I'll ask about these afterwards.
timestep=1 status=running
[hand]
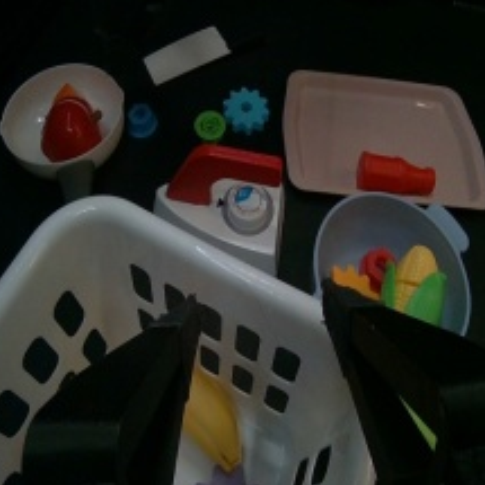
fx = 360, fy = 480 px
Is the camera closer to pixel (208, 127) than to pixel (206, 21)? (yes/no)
Yes.
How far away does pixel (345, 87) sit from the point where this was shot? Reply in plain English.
The camera sees pixel (345, 87) at a depth of 0.419 metres.
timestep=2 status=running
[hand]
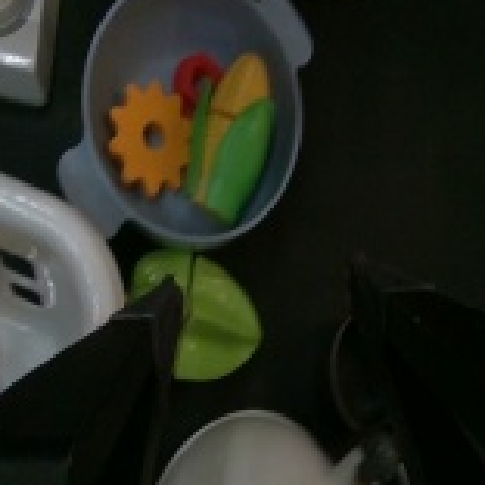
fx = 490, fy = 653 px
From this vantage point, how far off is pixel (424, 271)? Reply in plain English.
From the lens, pixel (424, 271) is about 0.323 metres away.
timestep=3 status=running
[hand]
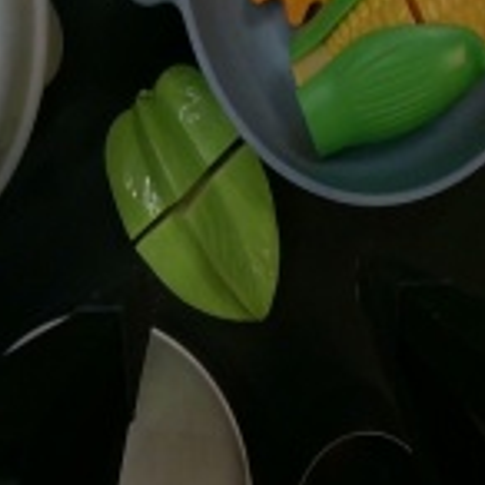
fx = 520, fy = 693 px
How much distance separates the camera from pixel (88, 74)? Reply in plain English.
The camera depth at pixel (88, 74) is 0.204 metres.
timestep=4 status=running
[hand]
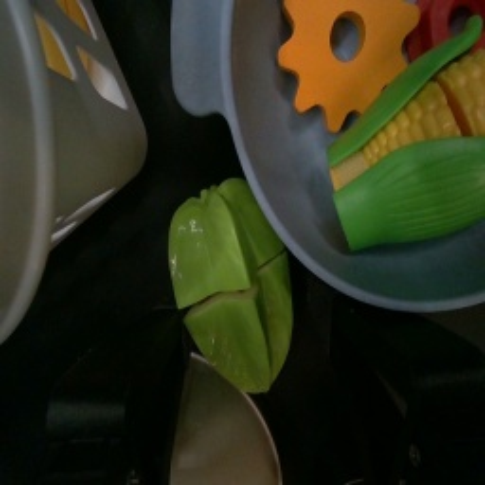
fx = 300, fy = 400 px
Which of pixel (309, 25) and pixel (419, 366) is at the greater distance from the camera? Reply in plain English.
Between pixel (309, 25) and pixel (419, 366), the more distant from the lens is pixel (309, 25).
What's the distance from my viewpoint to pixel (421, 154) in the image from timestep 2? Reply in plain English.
Along the camera's viewing axis, pixel (421, 154) in the image from timestep 2 is 0.335 metres out.
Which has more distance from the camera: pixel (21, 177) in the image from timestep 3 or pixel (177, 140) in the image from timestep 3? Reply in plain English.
Seen from the camera, of pixel (177, 140) in the image from timestep 3 and pixel (21, 177) in the image from timestep 3 the further one is pixel (21, 177) in the image from timestep 3.
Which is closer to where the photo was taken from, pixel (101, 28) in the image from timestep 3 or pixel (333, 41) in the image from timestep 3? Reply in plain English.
Weighing pixel (101, 28) in the image from timestep 3 against pixel (333, 41) in the image from timestep 3 for camera distance, the nearer is pixel (333, 41) in the image from timestep 3.
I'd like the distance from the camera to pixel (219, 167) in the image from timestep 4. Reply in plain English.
Pixel (219, 167) in the image from timestep 4 sits 0.148 metres from the camera.
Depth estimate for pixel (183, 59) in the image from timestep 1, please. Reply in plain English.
In camera coordinates, pixel (183, 59) in the image from timestep 1 has a depth of 0.441 metres.
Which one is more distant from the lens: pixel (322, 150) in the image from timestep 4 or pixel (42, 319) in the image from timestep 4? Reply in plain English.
Of the two, pixel (322, 150) in the image from timestep 4 and pixel (42, 319) in the image from timestep 4, the farther is pixel (42, 319) in the image from timestep 4.
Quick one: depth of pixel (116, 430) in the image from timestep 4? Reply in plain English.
Pixel (116, 430) in the image from timestep 4 is at a depth of 0.068 metres.
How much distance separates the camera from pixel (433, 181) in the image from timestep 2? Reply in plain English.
The distance from the camera to pixel (433, 181) in the image from timestep 2 is 0.334 metres.
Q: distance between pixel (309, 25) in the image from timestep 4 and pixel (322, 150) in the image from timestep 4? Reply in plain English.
Pixel (309, 25) in the image from timestep 4 and pixel (322, 150) in the image from timestep 4 are 0.038 metres apart.
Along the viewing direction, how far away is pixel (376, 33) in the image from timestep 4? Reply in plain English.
Measured from the camera, pixel (376, 33) in the image from timestep 4 is 0.116 metres away.
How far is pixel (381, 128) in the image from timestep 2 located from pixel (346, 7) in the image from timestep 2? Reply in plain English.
The segment joining pixel (381, 128) in the image from timestep 2 and pixel (346, 7) in the image from timestep 2 has a length of 0.070 metres.
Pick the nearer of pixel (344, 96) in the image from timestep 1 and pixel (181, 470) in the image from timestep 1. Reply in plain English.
Of pixel (344, 96) in the image from timestep 1 and pixel (181, 470) in the image from timestep 1, the camera is closer to pixel (181, 470) in the image from timestep 1.
